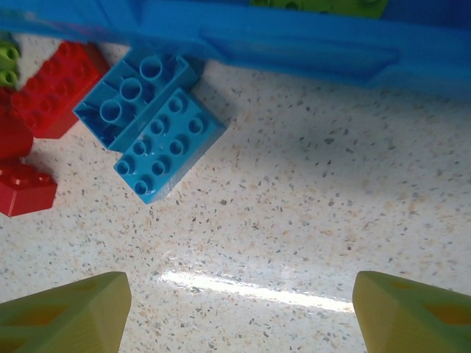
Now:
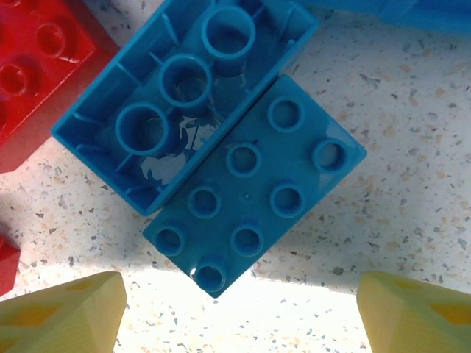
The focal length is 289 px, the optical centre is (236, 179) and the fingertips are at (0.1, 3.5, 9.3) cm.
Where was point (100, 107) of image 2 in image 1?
[96, 101]
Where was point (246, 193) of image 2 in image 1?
[158, 144]
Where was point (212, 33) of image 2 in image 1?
[144, 68]
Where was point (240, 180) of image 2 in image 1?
[155, 137]
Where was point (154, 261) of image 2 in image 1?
[125, 193]
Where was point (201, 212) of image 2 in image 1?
[137, 153]
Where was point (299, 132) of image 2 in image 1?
[182, 114]
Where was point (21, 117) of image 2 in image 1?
[63, 107]
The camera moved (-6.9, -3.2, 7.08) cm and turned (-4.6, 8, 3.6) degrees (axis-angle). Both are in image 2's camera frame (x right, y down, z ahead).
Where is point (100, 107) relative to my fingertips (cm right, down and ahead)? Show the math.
In image 1: (96, 101)
Lens distortion: small
Corrected for the turn = (96, 101) rotated by (4.6, -8, -3.6) degrees = (32, 79)
Disparity in x = 32 - 100 = -68 px
Pixels from centre = 32 - 236 = -204 px
Depth = (focal length * move right - pixels from centre * move ahead) / disparity = (289 * (-6.9) - (-204) * 7.08) / (-68) = (-1994.1 - (-1444.32)) / (-68) = -549.78 / (-68) = 8.1 cm
Right of the camera = (x - centre x) * depth / focal length = (100 - 236) * 8.1 / 289 = -3.8 cm
Down from the camera = (y - centre y) * depth / focal length = (107 - 179) * 8.1 / 289 = -2.0 cm
From the fingertips = (right, down, depth) - fingertips = (-3.8, -2.0, 8.1) - (0.1, 3.5, 9.3) = (-3.9, -5.5, -1.2) cm
Would the fingertips close on that exact spot? no
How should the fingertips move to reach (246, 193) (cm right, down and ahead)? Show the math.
In image 1: (158, 144)
Lens distortion: small
Corrected for the turn = (158, 144) rotated by (4.6, -8, -3.6) degrees = (108, 124)
Disparity in x = 108 - 246 = -138 px
Pixels from centre = 108 - 236 = -128 px
Depth = (focal length * move right - pixels from centre * move ahead) / disparity = (289 * (-6.9) - (-128) * 7.08) / (-138) = (-1994.1 - (-906.24)) / (-138) = -1087.86 / (-138) = 7.9 cm
Right of the camera = (x - centre x) * depth / focal length = (246 - 236) * 7.9 / 289 = 0.3 cm
Down from the camera = (y - centre y) * depth / focal length = (193 - 179) * 7.9 / 289 = 0.4 cm
From the fingertips = (right, down, depth) - fingertips = (0.3, 0.4, 7.9) - (0.1, 3.5, 9.3) = (0.2, -3.1, -1.4) cm
Would the fingertips close on that exact spot? no
